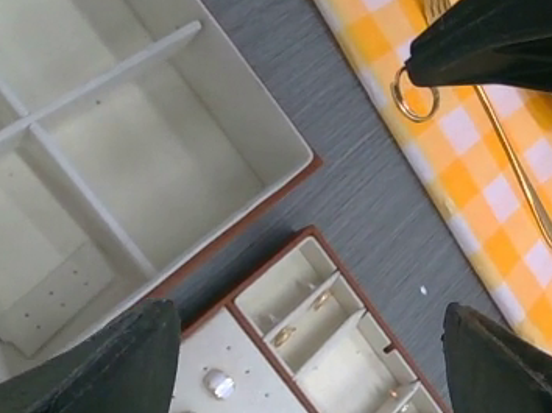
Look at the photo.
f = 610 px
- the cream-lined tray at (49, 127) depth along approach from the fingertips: 12.3cm
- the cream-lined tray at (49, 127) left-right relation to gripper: left
